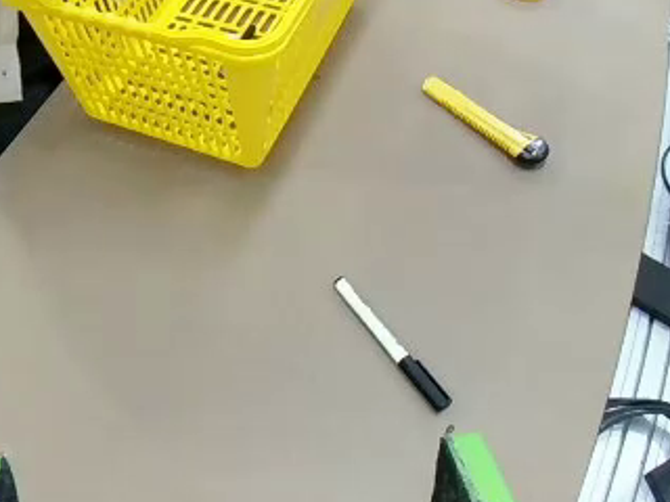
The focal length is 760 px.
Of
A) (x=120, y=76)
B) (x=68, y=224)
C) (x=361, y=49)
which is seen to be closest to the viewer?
(x=120, y=76)

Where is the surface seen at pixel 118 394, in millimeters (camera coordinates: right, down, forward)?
(-167, 114, 569)

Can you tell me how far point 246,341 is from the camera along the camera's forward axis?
0.600 metres

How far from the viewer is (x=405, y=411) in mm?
576

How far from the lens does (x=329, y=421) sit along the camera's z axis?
0.568 m

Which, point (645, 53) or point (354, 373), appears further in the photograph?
point (645, 53)

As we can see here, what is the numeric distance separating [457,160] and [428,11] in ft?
0.696

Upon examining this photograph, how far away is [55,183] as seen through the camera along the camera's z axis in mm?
670

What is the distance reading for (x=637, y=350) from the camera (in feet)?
2.534

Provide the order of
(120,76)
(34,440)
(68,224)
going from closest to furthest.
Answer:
(34,440) < (120,76) < (68,224)

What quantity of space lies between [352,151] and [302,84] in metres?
0.078

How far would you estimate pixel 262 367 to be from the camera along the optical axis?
59.0cm

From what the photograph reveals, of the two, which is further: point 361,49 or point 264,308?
point 361,49

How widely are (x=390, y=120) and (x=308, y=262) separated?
17.9cm

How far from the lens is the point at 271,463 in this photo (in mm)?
549

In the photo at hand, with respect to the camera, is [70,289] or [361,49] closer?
[70,289]

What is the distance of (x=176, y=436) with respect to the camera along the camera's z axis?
1.820 ft

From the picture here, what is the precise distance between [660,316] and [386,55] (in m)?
0.412

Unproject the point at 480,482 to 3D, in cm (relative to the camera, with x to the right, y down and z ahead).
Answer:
(2.7, 4.2, 13.3)

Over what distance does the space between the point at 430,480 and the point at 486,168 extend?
0.300 metres

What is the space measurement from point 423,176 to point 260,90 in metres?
0.194

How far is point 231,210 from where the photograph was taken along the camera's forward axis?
665mm

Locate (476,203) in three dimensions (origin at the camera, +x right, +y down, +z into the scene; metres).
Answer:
(0.129, -0.042, 0.682)
